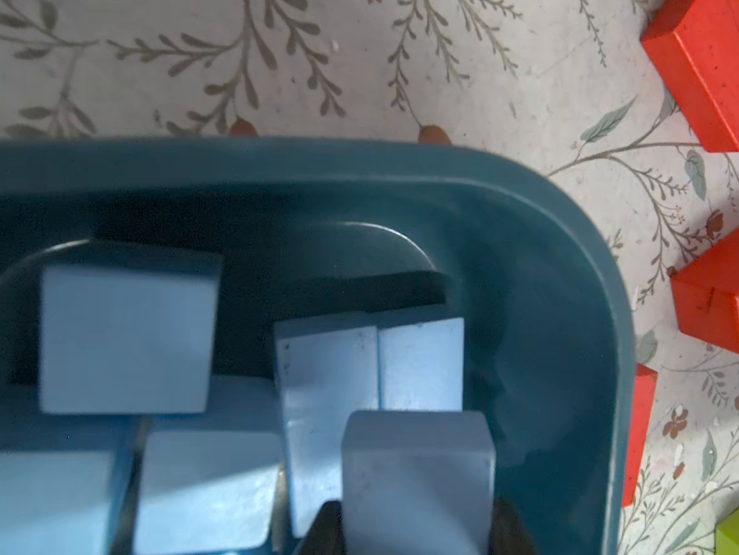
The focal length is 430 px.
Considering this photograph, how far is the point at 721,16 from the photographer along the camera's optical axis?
128 mm

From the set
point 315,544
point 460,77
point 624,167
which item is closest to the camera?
point 315,544

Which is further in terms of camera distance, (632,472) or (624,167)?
(632,472)

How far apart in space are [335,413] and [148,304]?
0.05 meters

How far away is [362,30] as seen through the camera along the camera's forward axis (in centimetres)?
11.8

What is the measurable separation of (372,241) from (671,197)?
12.3 cm

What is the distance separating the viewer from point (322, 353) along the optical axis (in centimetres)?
11.6

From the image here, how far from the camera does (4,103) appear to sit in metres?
0.10

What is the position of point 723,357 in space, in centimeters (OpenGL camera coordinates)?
(16.9, -3.6, -18.3)

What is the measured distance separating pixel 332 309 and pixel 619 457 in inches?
3.29

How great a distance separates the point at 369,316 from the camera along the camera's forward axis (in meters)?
0.13

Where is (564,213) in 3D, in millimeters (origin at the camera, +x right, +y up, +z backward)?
(36, 11, -75)

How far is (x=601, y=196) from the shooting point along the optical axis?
0.15m

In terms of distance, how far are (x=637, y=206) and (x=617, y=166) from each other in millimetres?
18

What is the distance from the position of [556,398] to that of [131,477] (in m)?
0.11

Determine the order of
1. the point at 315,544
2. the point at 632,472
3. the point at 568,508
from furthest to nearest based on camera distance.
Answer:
1. the point at 632,472
2. the point at 568,508
3. the point at 315,544

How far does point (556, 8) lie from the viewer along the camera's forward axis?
129 mm

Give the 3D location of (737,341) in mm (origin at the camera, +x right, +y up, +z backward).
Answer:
(149, -24, -154)

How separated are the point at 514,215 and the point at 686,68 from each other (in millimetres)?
108

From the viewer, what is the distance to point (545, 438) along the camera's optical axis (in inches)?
4.37

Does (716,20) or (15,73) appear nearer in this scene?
(15,73)

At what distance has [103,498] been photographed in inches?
3.86
